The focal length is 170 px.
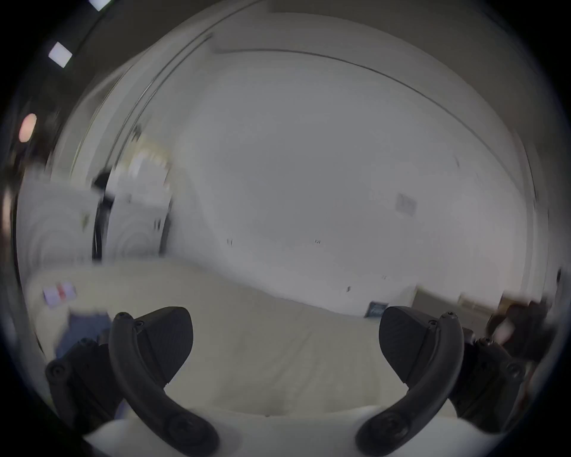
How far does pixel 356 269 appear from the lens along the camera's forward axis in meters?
1.190

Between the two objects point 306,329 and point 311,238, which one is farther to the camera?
point 311,238

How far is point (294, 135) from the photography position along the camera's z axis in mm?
1293

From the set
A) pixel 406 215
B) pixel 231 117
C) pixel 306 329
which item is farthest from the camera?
pixel 231 117

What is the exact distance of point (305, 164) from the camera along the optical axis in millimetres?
1269

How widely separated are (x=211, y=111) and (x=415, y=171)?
82.09 inches

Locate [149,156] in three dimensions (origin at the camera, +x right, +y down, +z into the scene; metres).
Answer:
(-0.958, -0.513, 0.869)

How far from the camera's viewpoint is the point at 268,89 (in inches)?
53.14

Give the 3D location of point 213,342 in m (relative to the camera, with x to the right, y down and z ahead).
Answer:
(-0.253, 0.395, 0.474)

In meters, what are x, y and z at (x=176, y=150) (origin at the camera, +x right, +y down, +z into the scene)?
(-1.108, -0.800, 1.375)

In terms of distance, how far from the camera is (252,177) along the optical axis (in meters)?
1.295

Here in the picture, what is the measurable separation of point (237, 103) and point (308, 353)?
203.0 centimetres

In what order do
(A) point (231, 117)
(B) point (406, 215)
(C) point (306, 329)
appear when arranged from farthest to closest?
(A) point (231, 117)
(B) point (406, 215)
(C) point (306, 329)

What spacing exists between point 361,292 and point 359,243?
1.275 ft

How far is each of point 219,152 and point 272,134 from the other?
0.496 metres

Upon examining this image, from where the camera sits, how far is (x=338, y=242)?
1214mm

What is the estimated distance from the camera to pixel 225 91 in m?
1.383

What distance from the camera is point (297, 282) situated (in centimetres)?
121.4

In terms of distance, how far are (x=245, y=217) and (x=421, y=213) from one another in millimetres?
1497

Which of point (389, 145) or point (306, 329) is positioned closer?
point (306, 329)

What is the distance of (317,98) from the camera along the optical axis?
130.6 centimetres

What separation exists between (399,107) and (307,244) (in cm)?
177.8
